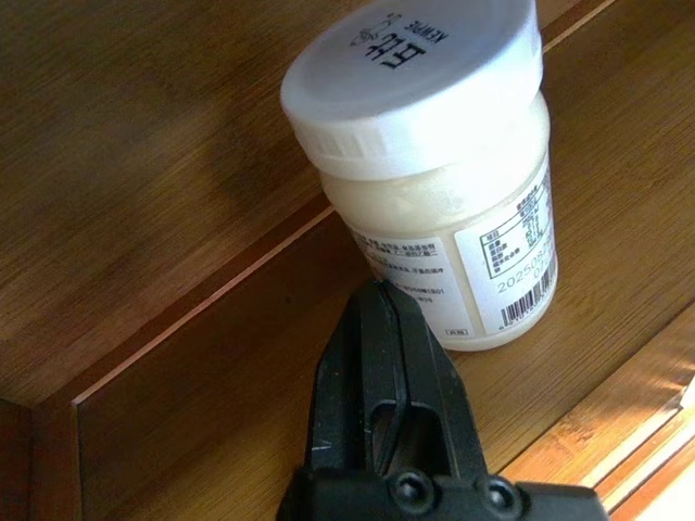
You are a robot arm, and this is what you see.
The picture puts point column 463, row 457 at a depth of 6.5 cm.
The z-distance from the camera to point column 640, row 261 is 13.4 cm.
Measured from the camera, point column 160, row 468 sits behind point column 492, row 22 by 7.7 cm.
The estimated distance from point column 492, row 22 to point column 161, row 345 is 18.4 cm.
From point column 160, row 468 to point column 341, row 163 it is 13.3 cm.
